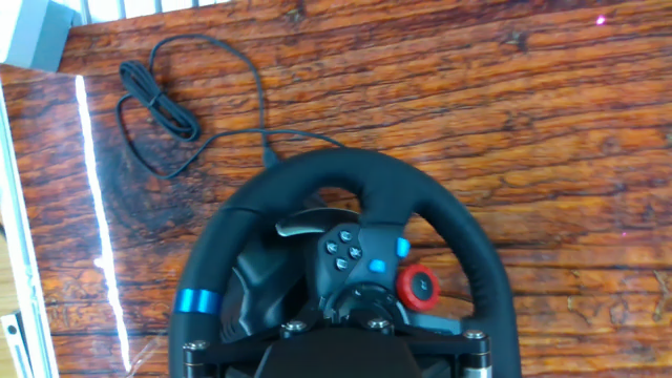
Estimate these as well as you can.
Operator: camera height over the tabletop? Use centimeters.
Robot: 49.1
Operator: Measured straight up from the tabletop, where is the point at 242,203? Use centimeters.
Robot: 19.6
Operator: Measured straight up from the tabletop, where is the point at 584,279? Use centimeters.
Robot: 0.0
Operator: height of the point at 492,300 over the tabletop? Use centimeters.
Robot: 10.2
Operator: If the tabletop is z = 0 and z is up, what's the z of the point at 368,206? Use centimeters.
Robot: 12.8
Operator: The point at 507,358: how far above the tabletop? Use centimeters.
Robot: 11.6
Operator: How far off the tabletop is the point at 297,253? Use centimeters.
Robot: 12.1
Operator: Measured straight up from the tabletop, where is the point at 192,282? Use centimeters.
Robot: 23.4
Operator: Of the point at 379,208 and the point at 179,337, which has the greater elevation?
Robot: point at 179,337
